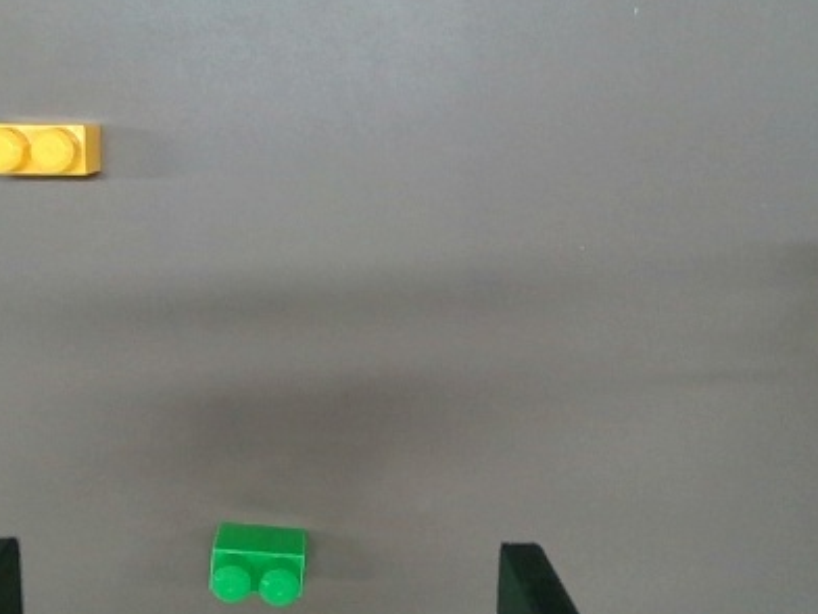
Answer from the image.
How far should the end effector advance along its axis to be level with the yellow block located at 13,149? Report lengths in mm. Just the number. 328
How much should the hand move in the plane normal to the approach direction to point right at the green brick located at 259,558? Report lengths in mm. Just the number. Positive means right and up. (-28, -177)
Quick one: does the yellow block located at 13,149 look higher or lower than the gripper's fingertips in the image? higher
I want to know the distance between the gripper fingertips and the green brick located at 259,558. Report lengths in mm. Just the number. 408
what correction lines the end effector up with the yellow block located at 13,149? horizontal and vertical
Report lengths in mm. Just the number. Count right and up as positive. (-171, 96)
